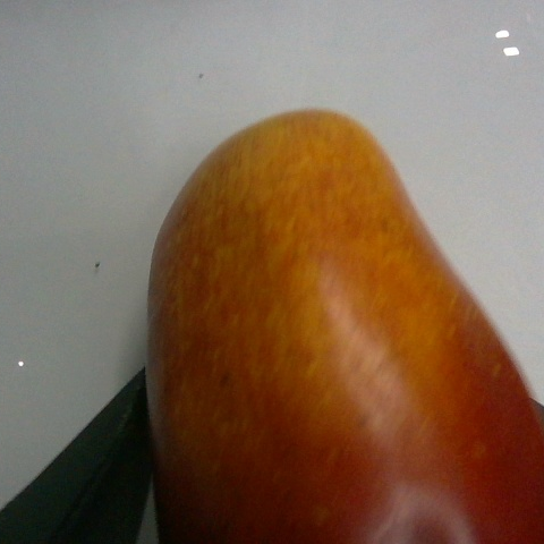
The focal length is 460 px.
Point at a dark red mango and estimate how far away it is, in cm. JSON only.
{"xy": [334, 353], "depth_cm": 5.9}
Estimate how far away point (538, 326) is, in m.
0.12
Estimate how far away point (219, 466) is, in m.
0.06
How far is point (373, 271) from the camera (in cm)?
6.5
